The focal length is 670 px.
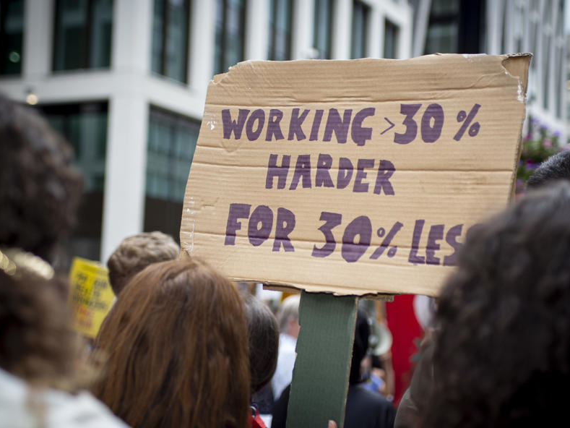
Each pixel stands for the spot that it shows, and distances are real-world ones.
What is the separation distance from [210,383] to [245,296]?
98 centimetres

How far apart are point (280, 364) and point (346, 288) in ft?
7.09

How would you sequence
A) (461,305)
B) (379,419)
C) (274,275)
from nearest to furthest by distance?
(461,305) < (274,275) < (379,419)

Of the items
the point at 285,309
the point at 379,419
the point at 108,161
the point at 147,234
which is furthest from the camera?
the point at 108,161

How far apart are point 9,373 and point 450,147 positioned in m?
1.36

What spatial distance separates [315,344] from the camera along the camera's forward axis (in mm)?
1896

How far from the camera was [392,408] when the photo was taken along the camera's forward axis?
8.57 feet

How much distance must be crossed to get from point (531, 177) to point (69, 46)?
54.0 ft

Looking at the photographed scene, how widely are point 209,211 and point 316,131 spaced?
0.42m

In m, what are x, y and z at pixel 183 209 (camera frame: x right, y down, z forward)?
(-0.33, -0.02, 2.19)

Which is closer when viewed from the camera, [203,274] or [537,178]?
[203,274]

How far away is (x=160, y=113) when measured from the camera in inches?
656

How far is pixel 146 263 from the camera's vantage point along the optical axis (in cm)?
276

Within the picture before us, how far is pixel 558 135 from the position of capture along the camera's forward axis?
6.36m

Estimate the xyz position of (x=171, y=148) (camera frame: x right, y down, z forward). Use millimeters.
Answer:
(-2847, -1641, 16873)

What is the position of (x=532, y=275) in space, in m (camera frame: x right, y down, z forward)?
(0.35, 0.09, 0.95)

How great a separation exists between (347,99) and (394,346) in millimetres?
3900

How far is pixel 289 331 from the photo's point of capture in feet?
15.0

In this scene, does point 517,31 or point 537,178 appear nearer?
point 537,178

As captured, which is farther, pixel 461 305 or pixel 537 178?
pixel 537 178

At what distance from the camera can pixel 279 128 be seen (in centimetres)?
210

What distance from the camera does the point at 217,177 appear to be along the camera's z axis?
214cm

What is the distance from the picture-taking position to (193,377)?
5.00ft
